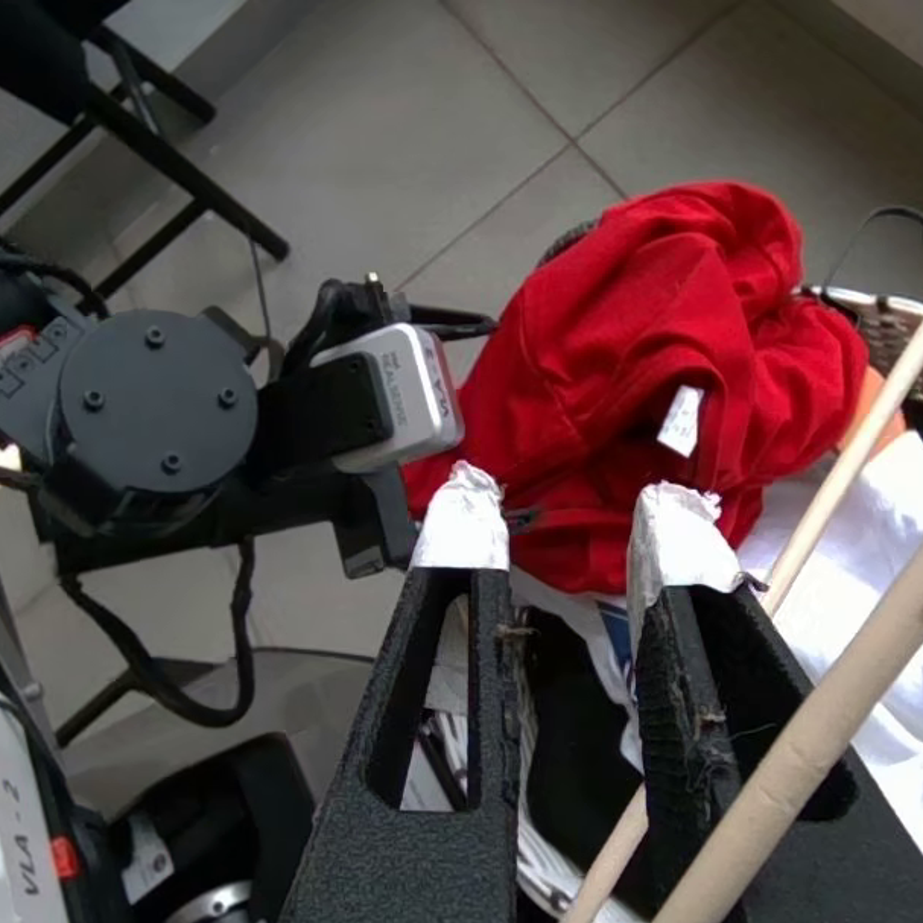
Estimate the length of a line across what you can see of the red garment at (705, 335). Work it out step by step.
Actual size ≈ 18.9 cm
Opposite edges: (532, 514), (800, 238)
Size in the image = sqrt((800 - 532)^2 + (514 - 238)^2) = 385 px
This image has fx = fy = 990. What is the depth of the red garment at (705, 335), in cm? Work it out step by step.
Distance from the camera = focal length * actual size / size in the image = 990 * 18.9 / 385 = 48.6 cm
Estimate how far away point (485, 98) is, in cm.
122.5
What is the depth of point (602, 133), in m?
1.11
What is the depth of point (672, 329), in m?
0.42
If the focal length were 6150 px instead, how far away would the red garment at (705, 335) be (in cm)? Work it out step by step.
Distance from the camera = focal length * actual size / size in the image = 6150 * 18.9 / 385 = 301.9 cm
